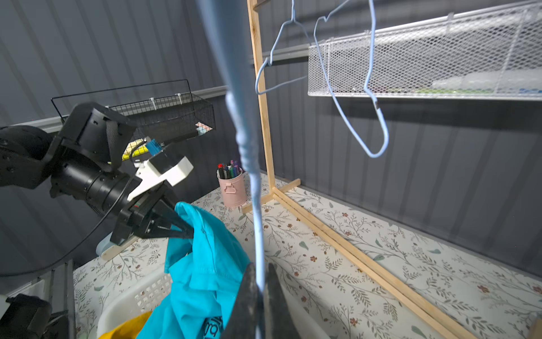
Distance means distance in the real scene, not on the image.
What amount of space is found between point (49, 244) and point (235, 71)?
81.1cm

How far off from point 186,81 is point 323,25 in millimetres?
478

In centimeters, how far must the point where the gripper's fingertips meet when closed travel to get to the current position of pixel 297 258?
44.1

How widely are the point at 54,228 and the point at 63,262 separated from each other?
0.358 feet

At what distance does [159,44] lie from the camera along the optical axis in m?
0.605

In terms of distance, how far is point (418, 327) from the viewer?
1.123 ft

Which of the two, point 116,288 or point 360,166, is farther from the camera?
point 360,166

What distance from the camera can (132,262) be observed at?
540 mm

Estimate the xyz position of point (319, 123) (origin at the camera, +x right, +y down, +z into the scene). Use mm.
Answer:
(192, -137, 647)

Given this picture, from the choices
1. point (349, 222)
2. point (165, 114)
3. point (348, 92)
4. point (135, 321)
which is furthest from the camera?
point (165, 114)

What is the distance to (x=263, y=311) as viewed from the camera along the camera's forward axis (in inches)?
2.76

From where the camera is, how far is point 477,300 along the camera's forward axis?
36.7 centimetres

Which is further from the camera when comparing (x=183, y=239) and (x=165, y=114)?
(x=165, y=114)

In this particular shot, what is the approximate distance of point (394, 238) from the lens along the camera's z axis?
19.96 inches

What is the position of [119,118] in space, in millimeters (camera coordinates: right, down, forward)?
(-198, -62, 263)

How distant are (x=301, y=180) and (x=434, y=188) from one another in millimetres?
423

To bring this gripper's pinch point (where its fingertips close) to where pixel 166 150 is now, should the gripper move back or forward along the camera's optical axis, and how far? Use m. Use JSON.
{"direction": "forward", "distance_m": 0.154}

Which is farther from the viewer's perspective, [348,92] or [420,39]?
[348,92]

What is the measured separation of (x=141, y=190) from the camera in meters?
0.265

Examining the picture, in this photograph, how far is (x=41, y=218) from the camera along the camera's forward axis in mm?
517

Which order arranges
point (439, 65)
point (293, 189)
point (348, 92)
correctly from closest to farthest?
point (439, 65) → point (348, 92) → point (293, 189)

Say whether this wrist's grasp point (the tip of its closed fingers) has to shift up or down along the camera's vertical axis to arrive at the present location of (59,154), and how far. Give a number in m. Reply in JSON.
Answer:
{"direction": "up", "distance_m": 0.065}

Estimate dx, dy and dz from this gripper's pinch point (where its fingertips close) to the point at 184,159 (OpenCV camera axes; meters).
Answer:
(-0.107, -0.060, 0.161)

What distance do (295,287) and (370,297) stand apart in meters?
0.155

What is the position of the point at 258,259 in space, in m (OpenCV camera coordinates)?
(-0.002, 0.039, 0.084)

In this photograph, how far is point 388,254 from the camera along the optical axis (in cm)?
47.0

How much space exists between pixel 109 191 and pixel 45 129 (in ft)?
1.313
